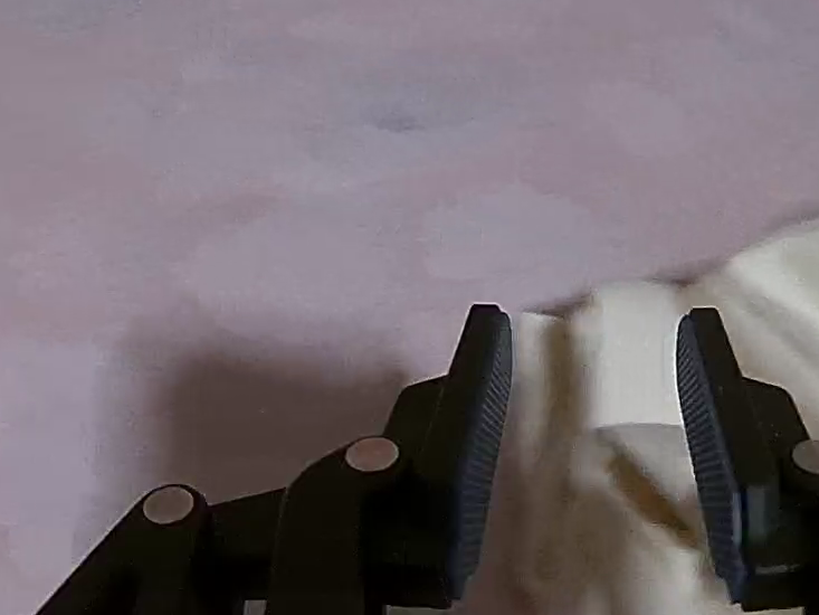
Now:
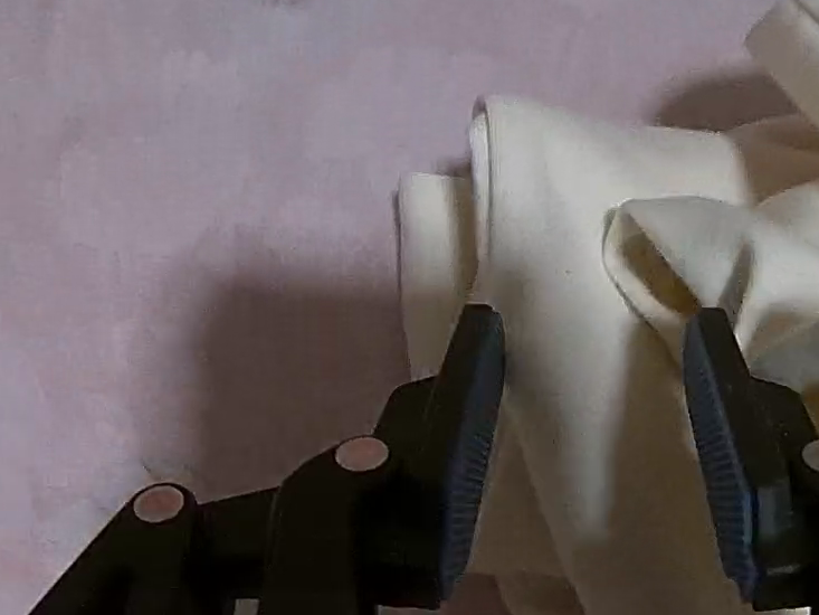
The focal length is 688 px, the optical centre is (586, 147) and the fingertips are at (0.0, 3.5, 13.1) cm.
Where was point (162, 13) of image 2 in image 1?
[280, 113]
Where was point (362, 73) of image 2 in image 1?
[459, 189]
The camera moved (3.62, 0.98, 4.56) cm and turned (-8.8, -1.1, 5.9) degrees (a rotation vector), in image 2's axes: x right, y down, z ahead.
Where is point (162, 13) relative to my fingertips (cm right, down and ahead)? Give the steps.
Match in image 1: (280, 113)
Lens distortion: too large to triangulate
Estimated depth ≈ 23.1 cm
Right of the camera ≈ -16.8 cm
Down from the camera ≈ -5.3 cm
From the fingertips = (right, down, depth) − fingertips = (-16.8, -5.3, 23.1) − (0.0, 3.5, 13.1) = (-16.8, -8.8, 10.0) cm
If I closed now, would that point be between the fingertips? no
